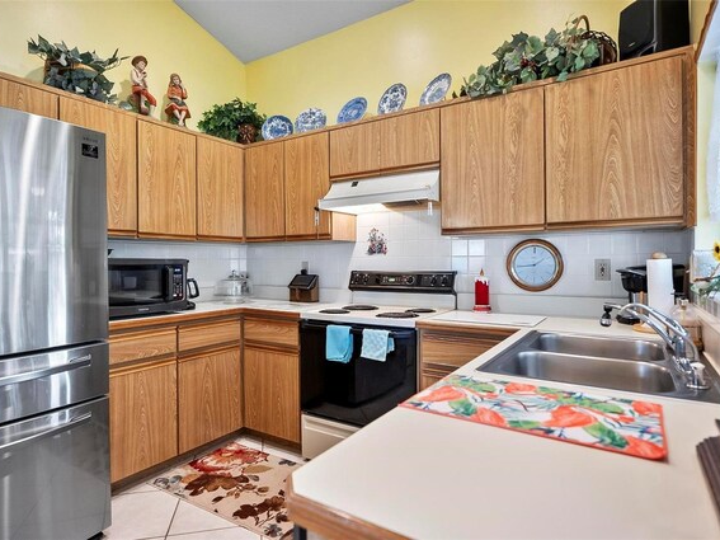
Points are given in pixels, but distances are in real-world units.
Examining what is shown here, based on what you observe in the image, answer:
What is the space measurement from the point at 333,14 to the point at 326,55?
0.29 metres

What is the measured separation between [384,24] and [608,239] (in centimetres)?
215

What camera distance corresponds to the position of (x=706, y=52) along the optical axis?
1.67 m

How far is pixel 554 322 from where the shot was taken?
220cm

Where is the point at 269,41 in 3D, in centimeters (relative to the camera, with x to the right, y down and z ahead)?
(-76, -191, 345)

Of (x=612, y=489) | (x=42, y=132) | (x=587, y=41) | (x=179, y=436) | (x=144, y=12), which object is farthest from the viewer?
(x=144, y=12)

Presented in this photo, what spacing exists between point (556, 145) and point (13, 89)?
272cm

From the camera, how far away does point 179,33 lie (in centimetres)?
320

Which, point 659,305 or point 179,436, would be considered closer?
point 659,305

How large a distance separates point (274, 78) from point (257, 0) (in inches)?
25.4

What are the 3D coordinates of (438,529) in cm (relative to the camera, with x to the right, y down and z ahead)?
(9, 31, 50)

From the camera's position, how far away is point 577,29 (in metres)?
2.12

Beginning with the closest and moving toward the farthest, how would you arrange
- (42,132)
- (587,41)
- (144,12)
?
(42,132), (587,41), (144,12)

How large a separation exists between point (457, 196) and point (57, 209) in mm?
1959

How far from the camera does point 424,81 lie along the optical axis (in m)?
2.90

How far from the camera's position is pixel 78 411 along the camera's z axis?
1.76 m

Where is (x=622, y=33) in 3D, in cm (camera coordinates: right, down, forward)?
(127, -115, 205)

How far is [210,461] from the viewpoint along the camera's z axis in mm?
2557

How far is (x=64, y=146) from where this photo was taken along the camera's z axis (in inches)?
67.3

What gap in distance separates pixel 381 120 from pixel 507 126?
2.58ft

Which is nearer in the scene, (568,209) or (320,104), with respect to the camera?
(568,209)

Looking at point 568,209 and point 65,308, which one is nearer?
point 65,308

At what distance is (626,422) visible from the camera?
829 millimetres
